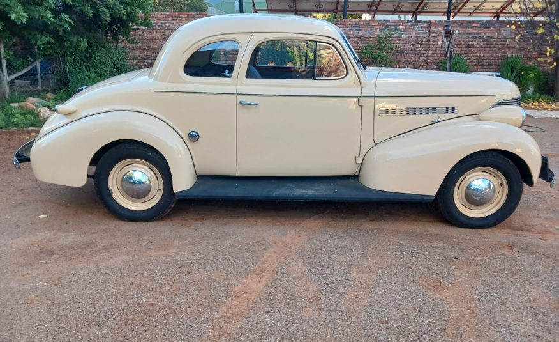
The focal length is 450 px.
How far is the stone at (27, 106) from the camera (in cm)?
889.1
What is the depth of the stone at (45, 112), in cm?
875.8
